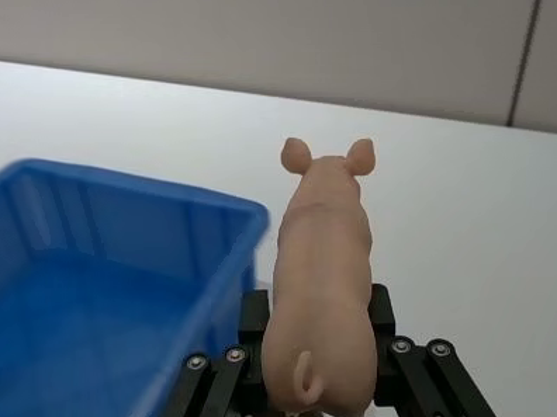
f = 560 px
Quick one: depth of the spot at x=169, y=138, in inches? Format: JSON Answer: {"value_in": 20.5}
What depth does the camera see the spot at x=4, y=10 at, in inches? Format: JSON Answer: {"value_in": 24.7}
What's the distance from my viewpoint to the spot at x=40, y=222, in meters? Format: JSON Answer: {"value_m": 0.383}
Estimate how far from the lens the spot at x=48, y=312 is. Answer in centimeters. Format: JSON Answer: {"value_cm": 35.2}
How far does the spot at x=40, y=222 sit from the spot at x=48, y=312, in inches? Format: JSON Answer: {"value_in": 2.6}
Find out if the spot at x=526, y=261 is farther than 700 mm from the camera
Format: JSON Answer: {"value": false}
